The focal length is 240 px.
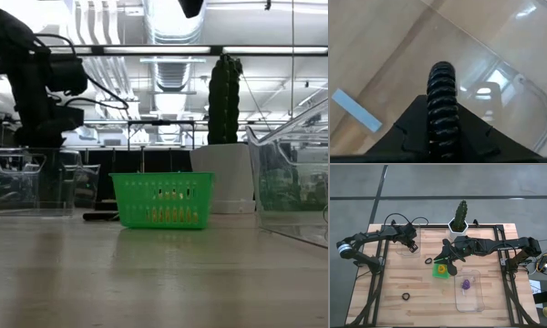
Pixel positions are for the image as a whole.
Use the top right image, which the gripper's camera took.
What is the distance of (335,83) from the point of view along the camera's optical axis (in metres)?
0.171

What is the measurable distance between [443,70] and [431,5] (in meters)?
0.099

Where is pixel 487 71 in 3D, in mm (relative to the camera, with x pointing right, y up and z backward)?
(36, 8, -178)

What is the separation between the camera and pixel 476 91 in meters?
0.178

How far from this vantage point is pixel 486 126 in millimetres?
79

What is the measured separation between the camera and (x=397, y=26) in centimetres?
17.2

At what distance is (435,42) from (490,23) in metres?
0.043

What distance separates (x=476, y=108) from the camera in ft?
0.585

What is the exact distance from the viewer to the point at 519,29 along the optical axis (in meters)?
0.179

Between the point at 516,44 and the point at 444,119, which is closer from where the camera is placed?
the point at 444,119

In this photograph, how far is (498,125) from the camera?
0.180 meters

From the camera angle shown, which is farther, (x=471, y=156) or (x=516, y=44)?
(x=516, y=44)

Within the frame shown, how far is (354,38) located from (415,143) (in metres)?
0.129

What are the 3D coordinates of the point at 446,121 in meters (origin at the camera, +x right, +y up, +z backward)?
(0.002, -0.013, -0.080)

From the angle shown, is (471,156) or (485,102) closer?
(471,156)

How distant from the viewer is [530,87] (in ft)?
0.594
